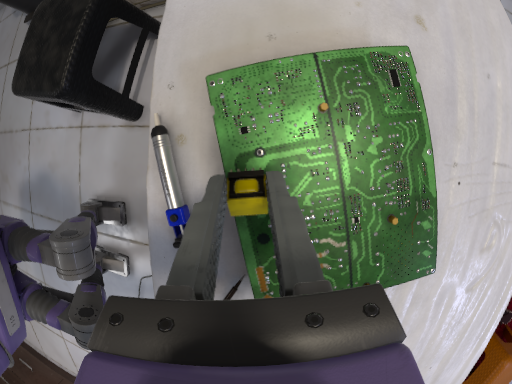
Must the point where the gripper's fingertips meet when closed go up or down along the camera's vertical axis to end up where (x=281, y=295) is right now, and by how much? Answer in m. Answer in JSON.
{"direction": "down", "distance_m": 0.044}

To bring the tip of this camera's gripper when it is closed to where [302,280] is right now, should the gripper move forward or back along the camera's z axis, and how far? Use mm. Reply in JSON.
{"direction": "back", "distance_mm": 91}

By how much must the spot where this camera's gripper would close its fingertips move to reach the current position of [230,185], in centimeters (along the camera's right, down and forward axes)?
(-1.1, 0.1, -0.3)

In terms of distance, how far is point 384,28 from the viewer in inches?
8.18

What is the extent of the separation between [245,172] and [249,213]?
0.096ft

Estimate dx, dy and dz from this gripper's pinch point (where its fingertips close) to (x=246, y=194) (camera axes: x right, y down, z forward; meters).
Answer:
(0.000, 0.007, -0.010)

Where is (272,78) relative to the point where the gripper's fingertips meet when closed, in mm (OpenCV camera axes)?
(21, -96, 36)

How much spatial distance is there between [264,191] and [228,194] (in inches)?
0.93

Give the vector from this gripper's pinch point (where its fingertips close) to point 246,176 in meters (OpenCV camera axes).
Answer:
(0.000, -0.005, -0.003)

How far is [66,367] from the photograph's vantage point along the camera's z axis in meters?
1.058

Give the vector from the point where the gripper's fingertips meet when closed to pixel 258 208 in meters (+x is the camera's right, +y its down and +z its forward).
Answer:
(0.008, 0.017, 0.001)

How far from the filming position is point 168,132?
0.252 m

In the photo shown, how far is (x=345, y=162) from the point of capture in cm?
21.0

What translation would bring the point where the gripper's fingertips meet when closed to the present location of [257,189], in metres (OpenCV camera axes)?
(0.007, 0.004, -0.008)

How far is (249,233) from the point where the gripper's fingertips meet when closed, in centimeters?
7.6

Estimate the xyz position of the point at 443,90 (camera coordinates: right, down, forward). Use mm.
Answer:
(218, -118, 211)

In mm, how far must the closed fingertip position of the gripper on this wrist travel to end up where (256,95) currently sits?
90

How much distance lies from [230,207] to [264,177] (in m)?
0.031

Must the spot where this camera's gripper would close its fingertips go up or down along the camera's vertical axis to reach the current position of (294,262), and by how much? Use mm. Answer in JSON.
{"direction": "down", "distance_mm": 31}

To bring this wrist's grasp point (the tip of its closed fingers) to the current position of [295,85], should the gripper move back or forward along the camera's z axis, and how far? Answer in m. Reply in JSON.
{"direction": "forward", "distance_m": 0.035}
